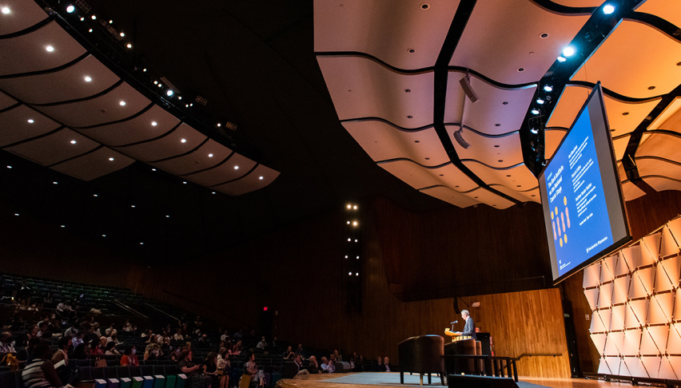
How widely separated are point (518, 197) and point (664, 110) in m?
4.87

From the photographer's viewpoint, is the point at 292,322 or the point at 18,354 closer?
the point at 18,354

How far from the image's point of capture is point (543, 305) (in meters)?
10.5

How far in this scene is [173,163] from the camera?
12.3 meters

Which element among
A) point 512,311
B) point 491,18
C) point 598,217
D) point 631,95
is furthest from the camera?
point 512,311

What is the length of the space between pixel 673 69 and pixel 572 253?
3094mm

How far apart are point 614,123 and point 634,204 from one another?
4.95 meters

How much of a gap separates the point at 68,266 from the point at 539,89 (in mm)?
20188

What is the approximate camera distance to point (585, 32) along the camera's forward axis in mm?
5273

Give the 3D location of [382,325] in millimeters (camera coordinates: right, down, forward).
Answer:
(1368, 4285, 13602)

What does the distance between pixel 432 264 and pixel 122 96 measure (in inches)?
407

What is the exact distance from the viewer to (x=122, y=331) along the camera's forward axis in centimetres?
1231

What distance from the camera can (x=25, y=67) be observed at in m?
8.04

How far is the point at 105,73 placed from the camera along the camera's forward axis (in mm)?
8391

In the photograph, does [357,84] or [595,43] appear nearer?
[595,43]

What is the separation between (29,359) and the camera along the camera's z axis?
5.86 m

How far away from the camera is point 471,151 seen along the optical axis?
850 centimetres

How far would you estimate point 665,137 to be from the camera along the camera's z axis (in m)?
7.51

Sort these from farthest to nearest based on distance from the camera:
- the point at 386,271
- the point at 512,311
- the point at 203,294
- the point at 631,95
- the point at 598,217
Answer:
the point at 203,294, the point at 386,271, the point at 512,311, the point at 631,95, the point at 598,217

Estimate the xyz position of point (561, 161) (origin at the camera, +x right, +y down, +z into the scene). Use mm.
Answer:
(2724, -399, 5145)

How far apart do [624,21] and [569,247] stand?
8.72 feet

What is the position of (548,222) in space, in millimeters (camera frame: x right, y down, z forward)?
(2865, 390, 5742)

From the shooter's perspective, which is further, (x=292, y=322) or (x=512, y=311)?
(x=292, y=322)
